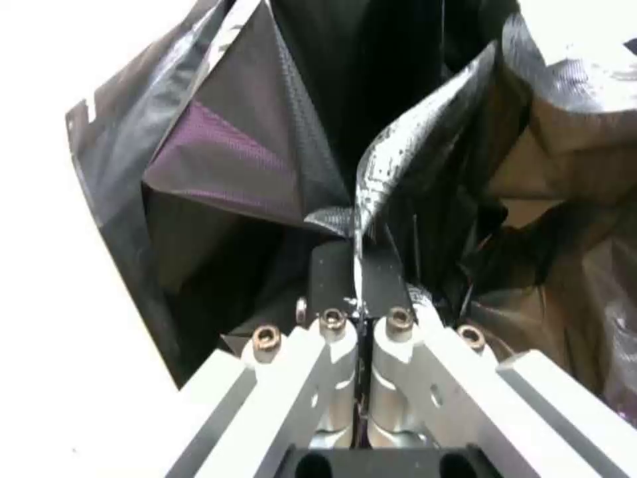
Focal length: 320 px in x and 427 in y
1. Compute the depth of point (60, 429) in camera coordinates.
The depth is 0.18 m.
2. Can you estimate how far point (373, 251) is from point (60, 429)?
Roughly 0.19 m in a straight line.
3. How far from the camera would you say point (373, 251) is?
Roughly 0.13 m from the viewpoint.
